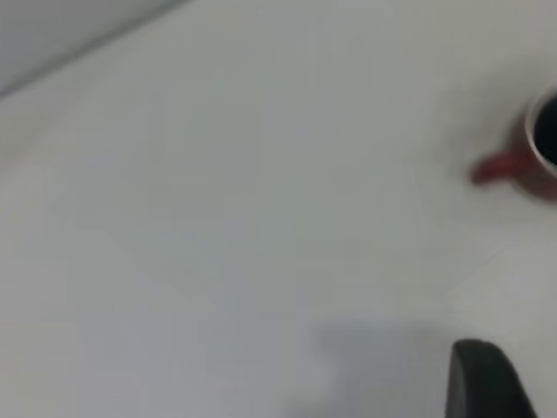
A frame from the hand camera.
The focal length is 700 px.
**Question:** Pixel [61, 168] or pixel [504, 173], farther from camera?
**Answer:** pixel [61, 168]

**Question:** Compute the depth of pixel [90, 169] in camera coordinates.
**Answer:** approximately 68.4 cm

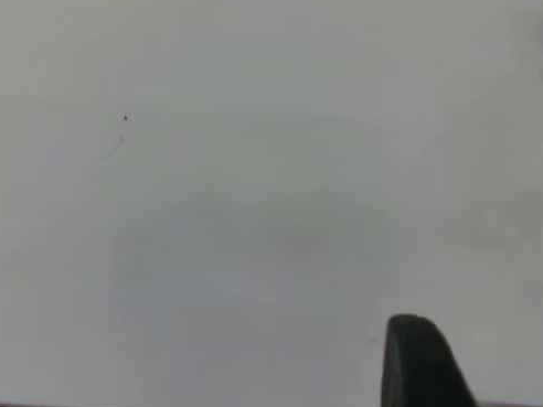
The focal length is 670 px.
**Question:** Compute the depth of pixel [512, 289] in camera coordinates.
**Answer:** approximately 48.3 cm

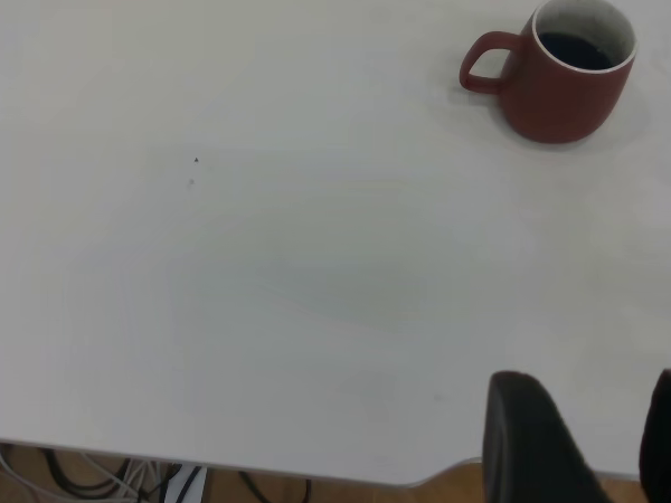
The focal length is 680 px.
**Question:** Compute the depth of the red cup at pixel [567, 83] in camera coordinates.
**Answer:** approximately 50.0 cm

